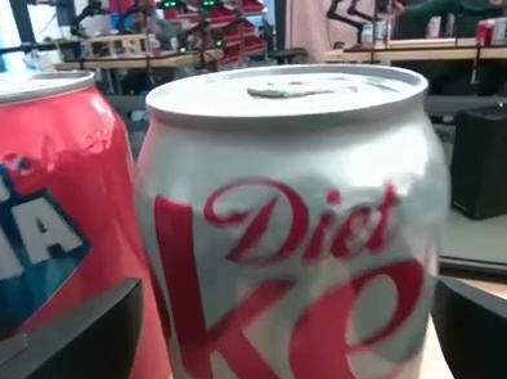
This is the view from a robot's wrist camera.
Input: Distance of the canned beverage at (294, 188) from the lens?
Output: 7.0 cm
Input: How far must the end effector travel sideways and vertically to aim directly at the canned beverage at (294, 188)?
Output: Left: 0.5 cm / up: 3.7 cm
